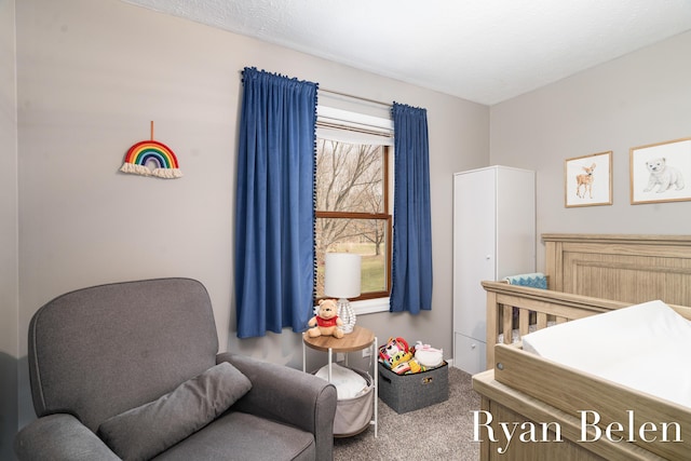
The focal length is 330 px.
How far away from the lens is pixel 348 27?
207 cm

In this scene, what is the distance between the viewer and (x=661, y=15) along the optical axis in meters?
1.94

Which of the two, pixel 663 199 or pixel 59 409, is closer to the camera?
pixel 59 409

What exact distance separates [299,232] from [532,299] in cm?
150

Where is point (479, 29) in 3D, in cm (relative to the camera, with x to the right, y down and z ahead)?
(85, -127, 208)

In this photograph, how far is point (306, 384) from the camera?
55.3 inches

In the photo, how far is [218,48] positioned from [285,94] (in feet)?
1.59

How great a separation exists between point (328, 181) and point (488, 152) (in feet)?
5.90

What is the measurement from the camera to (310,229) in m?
2.32

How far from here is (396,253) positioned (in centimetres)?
270

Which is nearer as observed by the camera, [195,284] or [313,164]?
[195,284]

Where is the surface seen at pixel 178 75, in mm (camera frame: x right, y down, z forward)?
(-1005, -937, 1975)

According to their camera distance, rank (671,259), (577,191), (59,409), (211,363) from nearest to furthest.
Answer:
(59,409), (211,363), (671,259), (577,191)

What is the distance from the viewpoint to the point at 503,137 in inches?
127

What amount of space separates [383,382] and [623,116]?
8.59 ft

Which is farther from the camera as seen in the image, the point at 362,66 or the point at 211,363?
the point at 362,66

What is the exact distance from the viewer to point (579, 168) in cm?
264

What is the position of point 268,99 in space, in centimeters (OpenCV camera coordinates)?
(-51, -86, 217)

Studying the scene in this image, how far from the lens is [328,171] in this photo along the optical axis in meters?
2.65

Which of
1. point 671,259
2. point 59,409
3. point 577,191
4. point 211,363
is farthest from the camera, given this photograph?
point 577,191

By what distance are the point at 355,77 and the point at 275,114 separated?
0.81m

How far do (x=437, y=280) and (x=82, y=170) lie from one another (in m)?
2.69

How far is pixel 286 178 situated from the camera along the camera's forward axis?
223 centimetres
